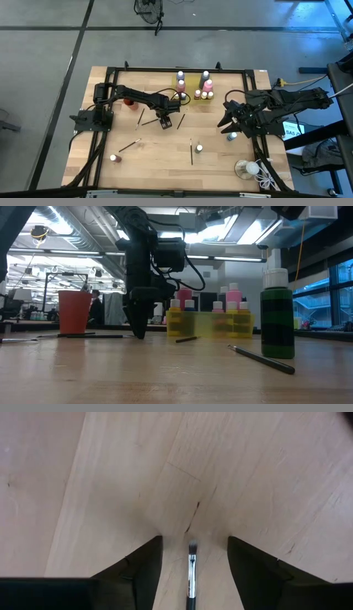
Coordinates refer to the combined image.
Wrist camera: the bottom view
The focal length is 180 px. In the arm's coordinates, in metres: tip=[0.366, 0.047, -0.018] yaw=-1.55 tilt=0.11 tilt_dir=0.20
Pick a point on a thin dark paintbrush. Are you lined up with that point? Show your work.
Thin dark paintbrush: at (192, 571)
Going straight down, the gripper lands at: (194, 543)
Offset right in the picture ≈ -0.001 m
Offset up in the picture ≈ -0.014 m
Picture right, in the arm's axes = (cos(yaw), sin(yaw)) = (cos(-1.55), sin(-1.55)) = (0.021, -1.000)
Picture up, in the arm's axes = (-sin(yaw), cos(yaw)) = (1.000, 0.021)
Move = offset right × picture right + offset up × picture up = -0.001 × (0.021, -1.000) + (-0.014) × (1.000, 0.021) = (-0.014, 0.001) m
Target = tip + move = (0.366, 0.047) + (-0.014, 0.001) = (0.352, 0.048) m
Length of the move = √((-0.014)² + 0.001²) = 0.014 m
Lined up (within 0.02 m)? 0.014 < 0.02, so yes
